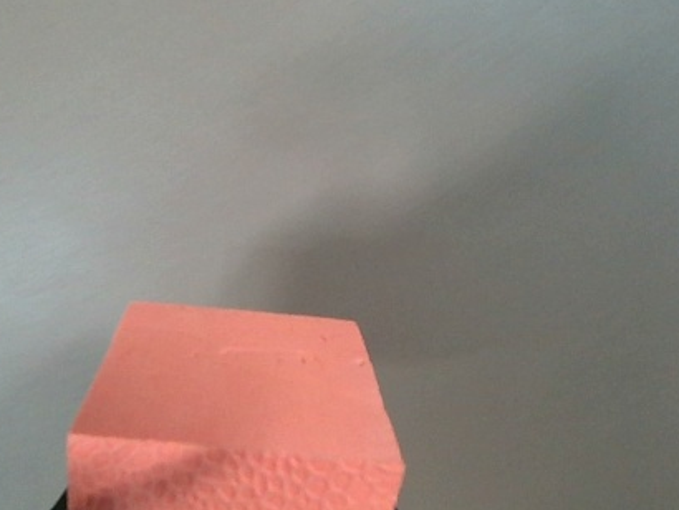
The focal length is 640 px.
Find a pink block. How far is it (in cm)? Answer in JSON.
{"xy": [235, 461], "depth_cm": 11.1}
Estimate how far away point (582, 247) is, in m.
0.253
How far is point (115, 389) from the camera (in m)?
0.123
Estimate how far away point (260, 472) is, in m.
0.112
